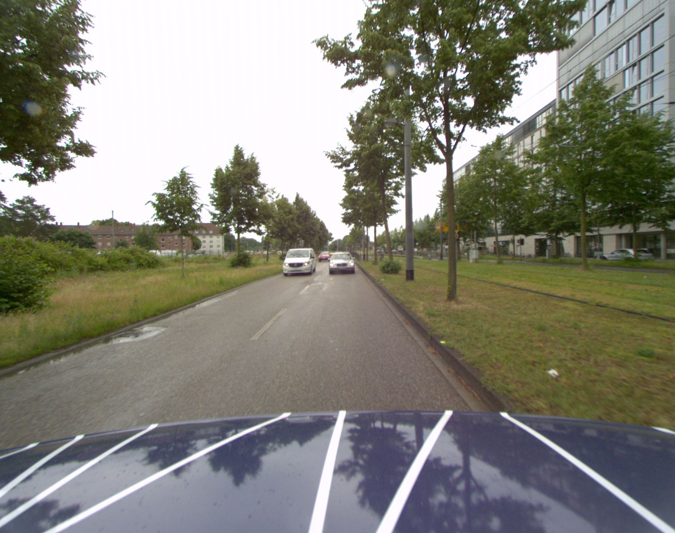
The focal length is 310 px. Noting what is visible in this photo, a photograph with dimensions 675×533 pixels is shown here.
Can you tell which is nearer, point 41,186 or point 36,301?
point 36,301

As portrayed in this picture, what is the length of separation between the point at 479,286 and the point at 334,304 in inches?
262

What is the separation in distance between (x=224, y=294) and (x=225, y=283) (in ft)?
8.77

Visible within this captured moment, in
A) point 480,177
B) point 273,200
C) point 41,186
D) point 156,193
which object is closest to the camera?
point 41,186

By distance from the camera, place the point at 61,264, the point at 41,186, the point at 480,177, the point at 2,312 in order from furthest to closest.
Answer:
1. the point at 480,177
2. the point at 61,264
3. the point at 41,186
4. the point at 2,312

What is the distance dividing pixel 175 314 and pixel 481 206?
96.5ft

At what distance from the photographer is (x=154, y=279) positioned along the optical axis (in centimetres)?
1753

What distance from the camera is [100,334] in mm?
6626

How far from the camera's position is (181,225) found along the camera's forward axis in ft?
59.7

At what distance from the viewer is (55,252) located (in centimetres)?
2190

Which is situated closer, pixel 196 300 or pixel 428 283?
pixel 196 300

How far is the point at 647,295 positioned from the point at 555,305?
3799 mm

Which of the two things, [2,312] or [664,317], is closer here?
[664,317]

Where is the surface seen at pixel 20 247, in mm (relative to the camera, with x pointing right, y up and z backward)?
(-19538, 1188, -19738)

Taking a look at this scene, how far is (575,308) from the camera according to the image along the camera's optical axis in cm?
795

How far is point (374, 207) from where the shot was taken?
27.8 metres

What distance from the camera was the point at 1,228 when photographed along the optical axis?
73340mm

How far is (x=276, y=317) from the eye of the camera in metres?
8.36

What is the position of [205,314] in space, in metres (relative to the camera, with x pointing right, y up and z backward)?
(-3.75, -1.35, -9.11)

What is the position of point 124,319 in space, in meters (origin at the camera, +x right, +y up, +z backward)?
(-5.13, -1.27, -7.72)

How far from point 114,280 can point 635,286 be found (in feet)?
74.7

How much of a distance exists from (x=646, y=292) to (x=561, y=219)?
3232 cm

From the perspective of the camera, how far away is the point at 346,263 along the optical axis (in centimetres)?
2114
